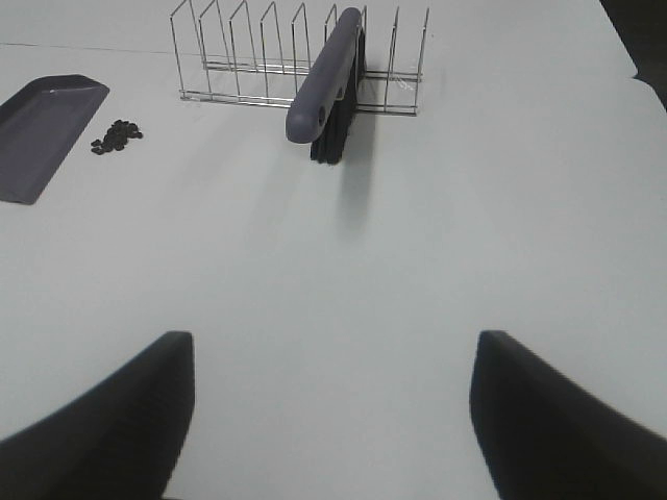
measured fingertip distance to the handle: 366 millimeters
